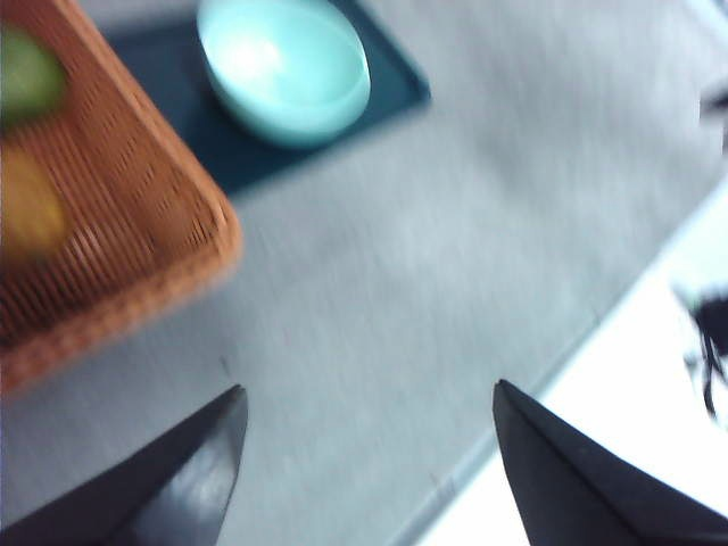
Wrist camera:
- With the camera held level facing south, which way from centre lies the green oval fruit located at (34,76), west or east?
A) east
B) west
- A) east
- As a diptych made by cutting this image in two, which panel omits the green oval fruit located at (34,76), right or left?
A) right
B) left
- A) right
